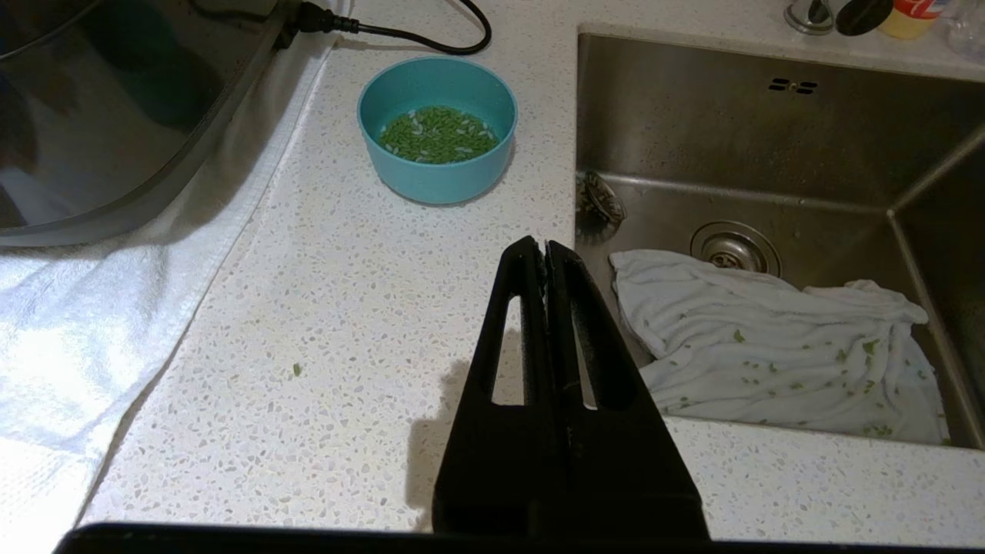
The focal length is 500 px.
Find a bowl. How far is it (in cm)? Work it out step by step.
Location: (437, 126)
Edge pixels: (362, 130), (513, 130)
Span in pixels = 513 − 362 = 151 px
Physical span ≈ 10.6 cm
Distance = focal length × physical span / span in pixels = 500 × 10.6 / 151 = 35.1 cm
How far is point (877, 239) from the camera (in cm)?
61.7
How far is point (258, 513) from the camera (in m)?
0.244
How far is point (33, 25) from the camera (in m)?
0.191
